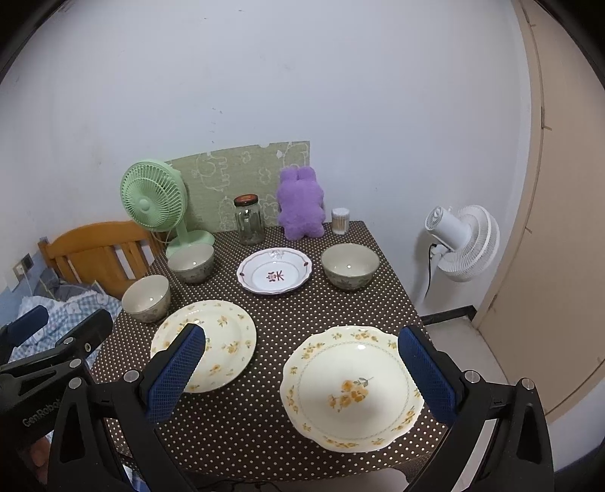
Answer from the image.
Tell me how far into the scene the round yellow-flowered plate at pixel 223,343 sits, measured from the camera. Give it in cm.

38 centimeters or so.

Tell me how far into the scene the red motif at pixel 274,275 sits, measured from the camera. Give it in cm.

55 centimeters or so.

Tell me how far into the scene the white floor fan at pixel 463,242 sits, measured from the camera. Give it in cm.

63 centimeters or so.

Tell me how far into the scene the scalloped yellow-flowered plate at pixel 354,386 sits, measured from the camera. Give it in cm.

31 centimeters or so.

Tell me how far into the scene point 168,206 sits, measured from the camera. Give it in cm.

50 centimeters or so.

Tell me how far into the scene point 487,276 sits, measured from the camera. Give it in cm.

102 centimeters or so.

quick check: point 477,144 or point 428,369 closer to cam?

I'd say point 428,369.

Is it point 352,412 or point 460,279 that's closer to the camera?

Point 352,412 is closer to the camera.

